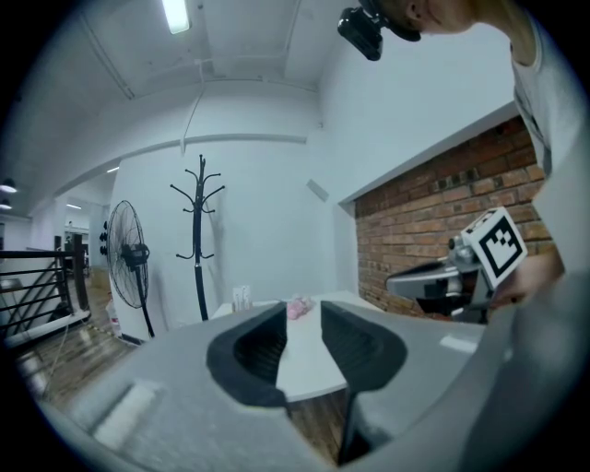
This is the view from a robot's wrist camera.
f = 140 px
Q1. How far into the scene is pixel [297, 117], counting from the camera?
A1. 1.162 metres

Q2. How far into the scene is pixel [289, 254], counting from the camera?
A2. 1.127 metres

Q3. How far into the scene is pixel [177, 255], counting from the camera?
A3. 0.733 metres

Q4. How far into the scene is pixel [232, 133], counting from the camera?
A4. 1.021 metres

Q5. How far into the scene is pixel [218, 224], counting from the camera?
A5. 1.025 metres

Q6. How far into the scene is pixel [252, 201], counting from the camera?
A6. 1.090 metres

